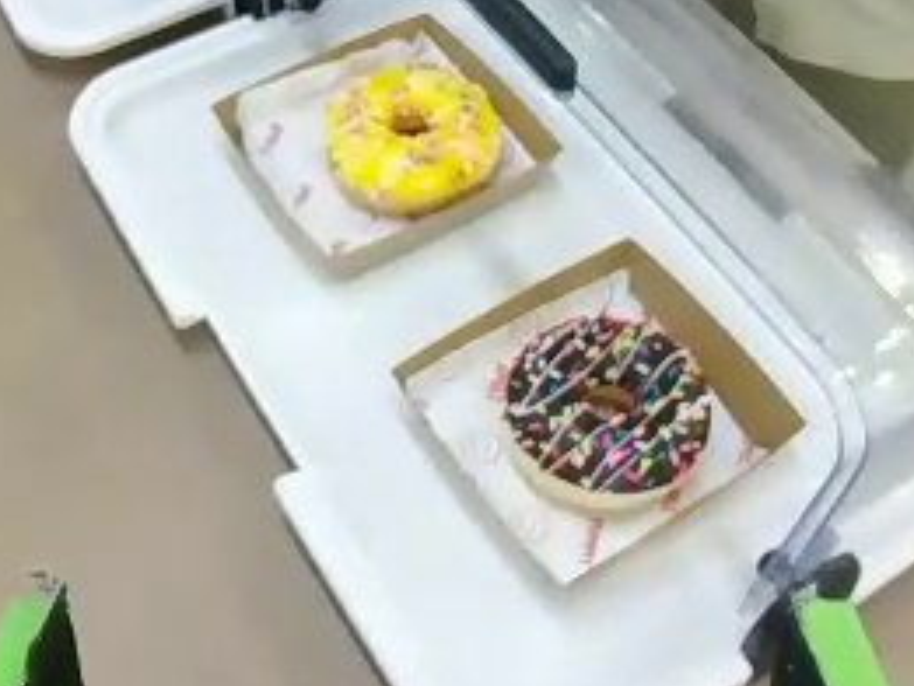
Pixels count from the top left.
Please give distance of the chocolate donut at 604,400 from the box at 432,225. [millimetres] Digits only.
138
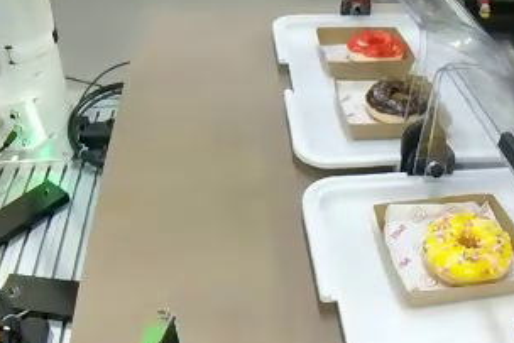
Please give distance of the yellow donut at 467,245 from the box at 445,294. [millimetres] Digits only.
70
